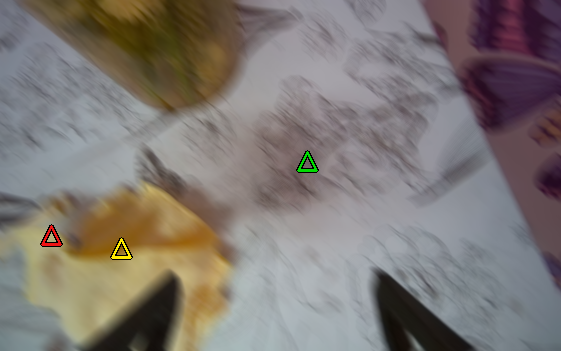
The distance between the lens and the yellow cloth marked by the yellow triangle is 6 inches.
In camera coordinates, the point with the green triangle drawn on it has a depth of 8 inches.
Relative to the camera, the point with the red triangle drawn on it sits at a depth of 6 inches.
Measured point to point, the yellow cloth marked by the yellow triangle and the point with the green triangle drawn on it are 7 inches apart.
